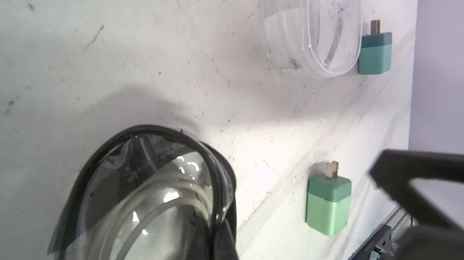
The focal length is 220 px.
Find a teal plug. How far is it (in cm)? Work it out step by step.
Pixel: (374, 52)
Endpoints: (373, 74), (376, 20)
Span in pixels = √((376 - 373)² + (74 - 20)²) = 54 px
Real span ≈ 6.3 cm
Distance from the camera = focal length × real span / span in pixels = 220 × 6.3 / 54 = 25.7 cm
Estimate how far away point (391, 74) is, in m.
0.377
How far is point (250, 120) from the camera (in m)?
0.160
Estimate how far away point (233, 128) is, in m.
0.150
